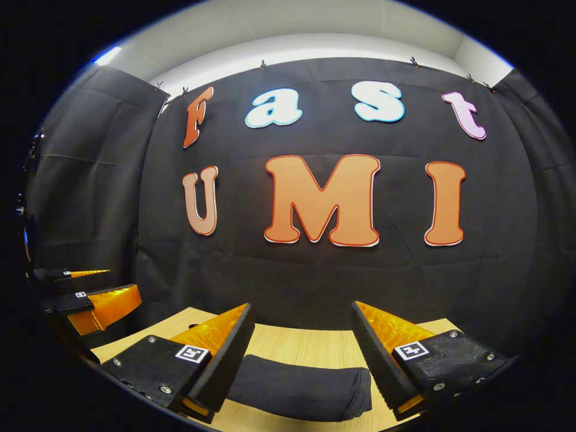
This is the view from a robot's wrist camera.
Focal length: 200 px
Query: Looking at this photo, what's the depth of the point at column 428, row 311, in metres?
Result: 0.463 metres
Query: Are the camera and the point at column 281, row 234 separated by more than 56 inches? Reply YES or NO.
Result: NO
